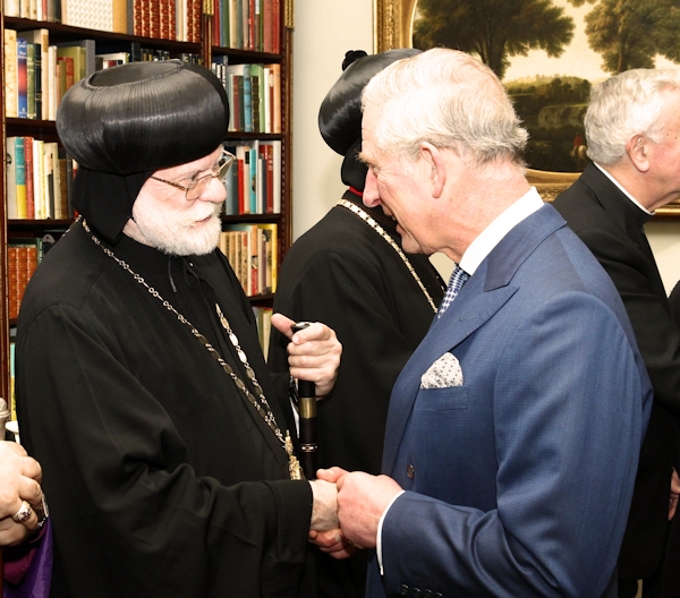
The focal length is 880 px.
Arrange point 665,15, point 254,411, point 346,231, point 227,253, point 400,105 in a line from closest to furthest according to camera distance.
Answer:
point 400,105, point 254,411, point 346,231, point 665,15, point 227,253

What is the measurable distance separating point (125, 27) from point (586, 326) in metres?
3.91

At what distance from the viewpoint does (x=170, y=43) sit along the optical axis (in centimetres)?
492

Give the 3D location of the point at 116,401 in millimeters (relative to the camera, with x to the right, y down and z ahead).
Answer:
(-435, 199, 1706)

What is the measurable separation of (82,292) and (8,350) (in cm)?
270

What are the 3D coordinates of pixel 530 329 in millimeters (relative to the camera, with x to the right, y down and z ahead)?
(312, 49, 1433)

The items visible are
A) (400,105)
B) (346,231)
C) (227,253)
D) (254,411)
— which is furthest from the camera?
(227,253)

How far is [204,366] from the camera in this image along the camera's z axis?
1993mm

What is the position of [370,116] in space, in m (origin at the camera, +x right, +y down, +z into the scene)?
(0.06, -0.36, 1.73)

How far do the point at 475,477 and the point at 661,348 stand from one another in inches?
52.7

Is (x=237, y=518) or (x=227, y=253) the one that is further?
(x=227, y=253)

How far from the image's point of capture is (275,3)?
546cm

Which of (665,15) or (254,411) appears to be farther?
(665,15)

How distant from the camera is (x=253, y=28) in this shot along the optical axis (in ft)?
17.6

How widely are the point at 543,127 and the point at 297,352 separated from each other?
3.18 meters

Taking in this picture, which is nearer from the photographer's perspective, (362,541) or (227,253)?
(362,541)

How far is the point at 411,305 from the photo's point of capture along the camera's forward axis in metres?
2.62

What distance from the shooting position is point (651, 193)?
9.55ft

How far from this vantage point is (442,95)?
1.59 metres

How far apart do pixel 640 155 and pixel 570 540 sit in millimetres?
1820

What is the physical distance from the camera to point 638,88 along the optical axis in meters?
2.89

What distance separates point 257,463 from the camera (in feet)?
6.54

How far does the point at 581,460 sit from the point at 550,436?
0.20ft
